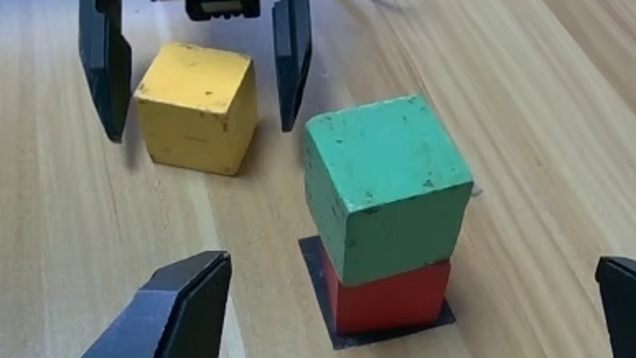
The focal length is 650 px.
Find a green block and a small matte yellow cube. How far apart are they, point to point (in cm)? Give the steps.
Green block: pixel (386, 172), depth ≈ 19.2 cm
Small matte yellow cube: pixel (195, 98), depth ≈ 25.5 cm
Gap in the image plane ≈ 8.1 cm
Depth gap = 25.5 - 19.2 = 6.3 cm
Distance = sqrt(gap in the image plane^2 + depth gap^2) = sqrt(8.1^2 + 6.3^2) = 10.3 cm
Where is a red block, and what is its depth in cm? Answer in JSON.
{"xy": [407, 299], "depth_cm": 22.9}
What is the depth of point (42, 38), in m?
0.327
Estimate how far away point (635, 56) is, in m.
0.354
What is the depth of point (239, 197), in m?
0.276
